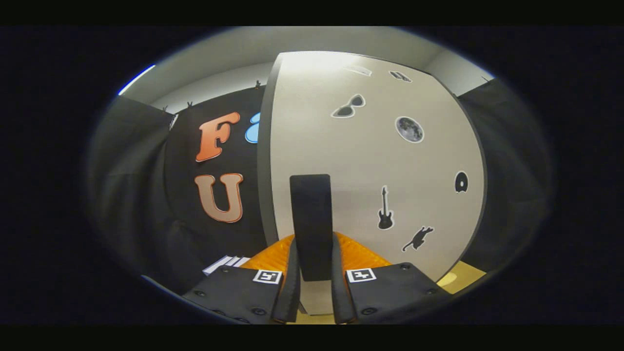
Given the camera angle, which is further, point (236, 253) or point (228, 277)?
point (236, 253)

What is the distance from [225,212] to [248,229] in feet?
0.498

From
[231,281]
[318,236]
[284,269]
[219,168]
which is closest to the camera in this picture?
[231,281]

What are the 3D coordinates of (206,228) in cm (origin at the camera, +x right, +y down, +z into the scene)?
(-59.7, 29.7, 69.7)

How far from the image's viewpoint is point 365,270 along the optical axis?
0.074m

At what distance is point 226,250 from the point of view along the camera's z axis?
2.282 feet

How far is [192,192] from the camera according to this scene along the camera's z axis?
27.25 inches

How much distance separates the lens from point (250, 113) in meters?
0.698

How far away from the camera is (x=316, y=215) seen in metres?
0.124

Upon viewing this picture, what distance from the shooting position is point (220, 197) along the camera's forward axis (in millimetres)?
687

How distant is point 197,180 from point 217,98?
1.926ft

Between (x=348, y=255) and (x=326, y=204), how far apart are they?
49 millimetres

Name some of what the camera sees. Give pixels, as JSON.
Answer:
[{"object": "yellow tabletop", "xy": [463, 277]}, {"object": "white cabinet door", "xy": [370, 161]}]

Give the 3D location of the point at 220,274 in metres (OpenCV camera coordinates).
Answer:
(-0.052, 0.059, 0.062)

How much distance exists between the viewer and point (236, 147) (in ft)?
2.247

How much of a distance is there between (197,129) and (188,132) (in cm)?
8.2

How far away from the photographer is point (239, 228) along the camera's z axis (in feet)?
2.258

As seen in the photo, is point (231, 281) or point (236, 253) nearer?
point (231, 281)
